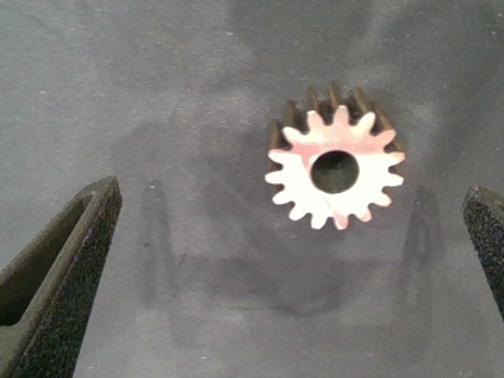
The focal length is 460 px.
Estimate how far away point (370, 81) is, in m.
0.150
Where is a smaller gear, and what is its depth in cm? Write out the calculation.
Pixel: (333, 156)
Edges: (286, 113), (371, 204)
Size in pixels = sqrt((371 - 286)^2 + (204 - 113)^2) = 125 px
Actual size ≈ 4.1 cm
Distance = focal length * actual size / size in pixels = 460 * 4.1 / 125 = 15.1 cm
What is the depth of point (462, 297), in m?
0.198
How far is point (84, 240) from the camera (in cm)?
10.1
